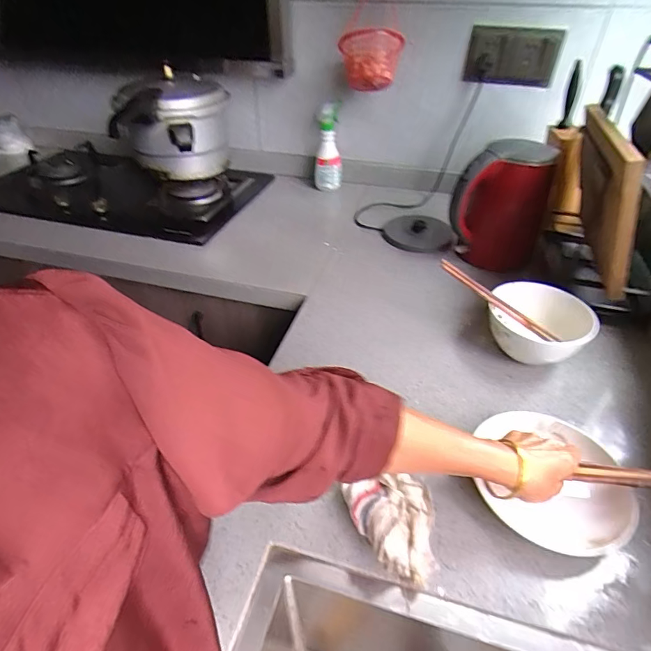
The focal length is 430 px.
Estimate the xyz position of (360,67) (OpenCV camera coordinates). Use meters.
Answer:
(0.082, -0.598, 0.995)

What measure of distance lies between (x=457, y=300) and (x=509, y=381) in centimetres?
20.0

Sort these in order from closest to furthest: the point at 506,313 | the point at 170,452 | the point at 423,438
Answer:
the point at 170,452 → the point at 423,438 → the point at 506,313

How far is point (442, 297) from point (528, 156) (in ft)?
1.038

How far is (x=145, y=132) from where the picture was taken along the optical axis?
0.959 m

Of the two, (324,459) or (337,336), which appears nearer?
(324,459)

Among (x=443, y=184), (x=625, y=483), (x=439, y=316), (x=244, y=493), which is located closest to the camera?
(x=244, y=493)

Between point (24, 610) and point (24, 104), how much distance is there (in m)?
1.803

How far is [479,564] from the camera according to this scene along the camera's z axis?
45.1 centimetres

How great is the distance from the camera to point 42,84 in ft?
4.725

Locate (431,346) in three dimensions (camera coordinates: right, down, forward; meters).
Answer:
(0.178, 0.036, 0.722)

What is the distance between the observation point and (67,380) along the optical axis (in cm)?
17.6

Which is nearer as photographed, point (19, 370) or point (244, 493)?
point (19, 370)

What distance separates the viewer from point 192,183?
3.712 feet

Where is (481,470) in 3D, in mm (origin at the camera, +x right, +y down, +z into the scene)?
(150, 139, 411)

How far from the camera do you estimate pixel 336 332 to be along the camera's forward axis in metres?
0.753

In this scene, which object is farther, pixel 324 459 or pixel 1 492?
pixel 324 459

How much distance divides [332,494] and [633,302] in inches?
25.00

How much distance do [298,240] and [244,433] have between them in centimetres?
81.4

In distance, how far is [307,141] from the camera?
4.063 feet

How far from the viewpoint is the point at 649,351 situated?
69.0cm

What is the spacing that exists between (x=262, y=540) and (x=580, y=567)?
0.337m

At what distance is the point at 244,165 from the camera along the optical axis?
4.434 feet
